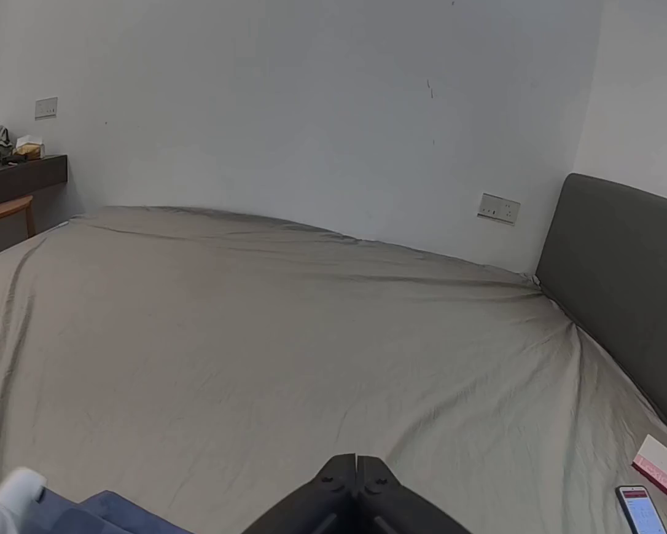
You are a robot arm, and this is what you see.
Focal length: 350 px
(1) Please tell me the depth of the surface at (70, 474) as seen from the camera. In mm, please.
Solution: It's roughly 305 mm from the lens.
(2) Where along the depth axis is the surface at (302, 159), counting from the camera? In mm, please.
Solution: About 1353 mm from the camera.
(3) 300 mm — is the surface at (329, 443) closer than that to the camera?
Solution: No.
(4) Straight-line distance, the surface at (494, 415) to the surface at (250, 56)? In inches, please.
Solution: I get 56.5 in.
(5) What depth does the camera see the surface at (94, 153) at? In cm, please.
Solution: I'd estimate 137.3 cm.
